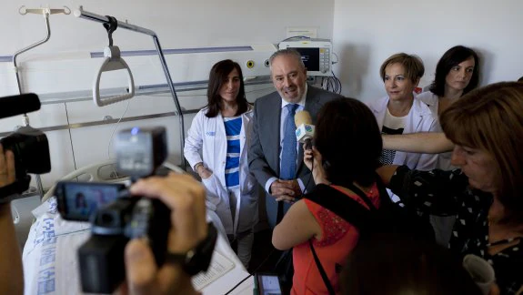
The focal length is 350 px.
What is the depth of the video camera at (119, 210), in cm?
44.0
